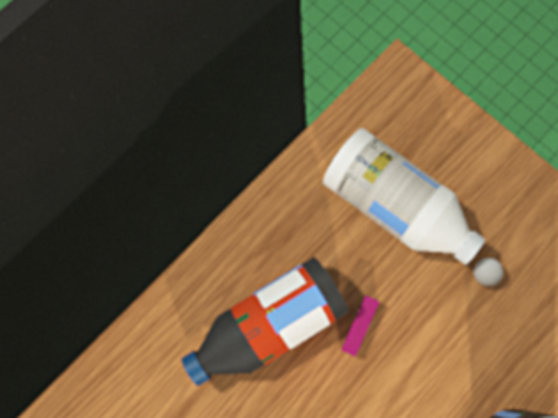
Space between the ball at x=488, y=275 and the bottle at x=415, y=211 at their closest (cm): 1 centimeter
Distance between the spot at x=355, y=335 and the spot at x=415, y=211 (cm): 13 centimeters
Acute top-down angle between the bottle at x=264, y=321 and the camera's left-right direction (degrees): 31 deg
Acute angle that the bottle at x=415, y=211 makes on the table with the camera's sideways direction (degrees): 38 deg
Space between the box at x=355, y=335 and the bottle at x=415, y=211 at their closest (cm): 6 centimeters
